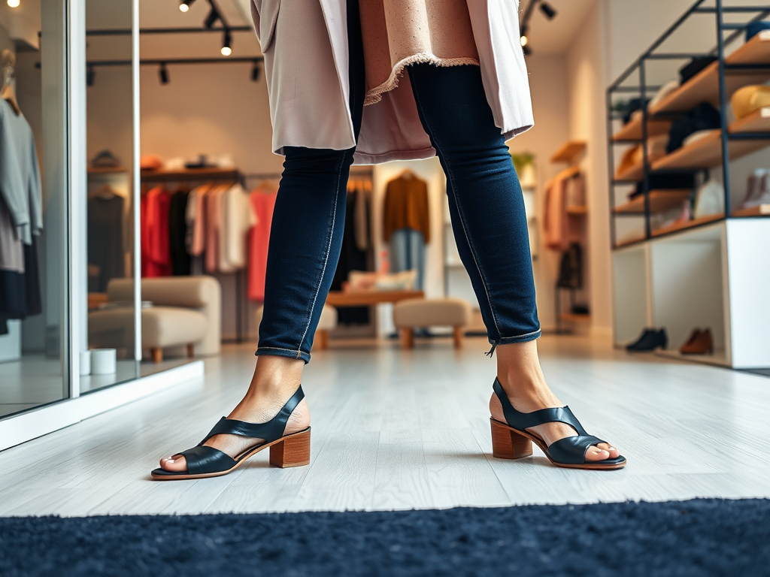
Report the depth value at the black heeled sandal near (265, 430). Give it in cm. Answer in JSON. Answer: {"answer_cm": 148.6}
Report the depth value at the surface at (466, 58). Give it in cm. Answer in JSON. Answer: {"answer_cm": 150.3}
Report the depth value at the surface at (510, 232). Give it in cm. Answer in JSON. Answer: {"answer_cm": 151.0}
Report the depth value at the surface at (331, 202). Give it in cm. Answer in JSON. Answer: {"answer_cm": 155.6}
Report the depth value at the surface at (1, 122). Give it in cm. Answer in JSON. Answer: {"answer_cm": 184.5}
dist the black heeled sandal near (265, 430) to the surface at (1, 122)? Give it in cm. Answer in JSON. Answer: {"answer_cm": 84.3}
